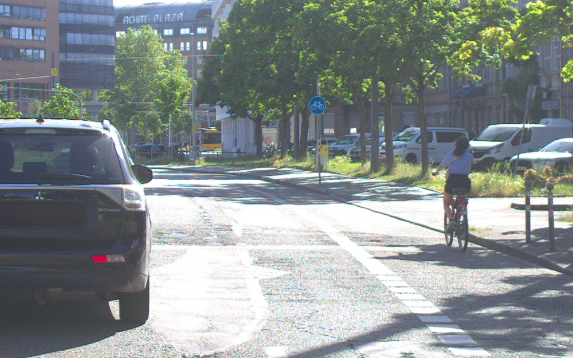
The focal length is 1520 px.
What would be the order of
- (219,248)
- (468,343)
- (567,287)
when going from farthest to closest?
(219,248) > (567,287) > (468,343)

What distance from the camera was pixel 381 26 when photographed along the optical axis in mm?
47459

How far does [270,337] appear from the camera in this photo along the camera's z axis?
1195 centimetres

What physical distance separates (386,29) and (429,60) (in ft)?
6.07

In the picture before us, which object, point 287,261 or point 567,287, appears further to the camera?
point 287,261

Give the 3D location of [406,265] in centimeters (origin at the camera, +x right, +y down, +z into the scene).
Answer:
(153, 109, 1933)

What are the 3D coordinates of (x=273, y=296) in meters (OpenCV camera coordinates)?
(-0.13, 1.17, 15.28)

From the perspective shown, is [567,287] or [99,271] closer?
[99,271]

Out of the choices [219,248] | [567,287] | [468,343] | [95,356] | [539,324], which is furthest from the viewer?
[219,248]

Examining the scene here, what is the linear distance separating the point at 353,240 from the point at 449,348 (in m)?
12.4

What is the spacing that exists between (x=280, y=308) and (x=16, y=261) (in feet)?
12.2

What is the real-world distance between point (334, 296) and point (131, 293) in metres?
4.54

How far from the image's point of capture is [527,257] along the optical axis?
69.2 ft

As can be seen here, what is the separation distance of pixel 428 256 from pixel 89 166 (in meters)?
10.7

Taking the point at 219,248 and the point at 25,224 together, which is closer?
the point at 25,224

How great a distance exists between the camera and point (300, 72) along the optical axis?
76.3 meters

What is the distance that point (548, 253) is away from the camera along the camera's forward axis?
20.6 m

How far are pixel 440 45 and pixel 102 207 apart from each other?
120 feet

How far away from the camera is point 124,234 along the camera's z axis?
1119cm

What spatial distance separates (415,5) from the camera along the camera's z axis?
4656 centimetres

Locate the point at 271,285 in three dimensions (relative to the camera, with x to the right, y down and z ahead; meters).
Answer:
(-0.16, 1.15, 16.48)

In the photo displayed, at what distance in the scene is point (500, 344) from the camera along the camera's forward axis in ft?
38.3

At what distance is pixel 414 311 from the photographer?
1388cm
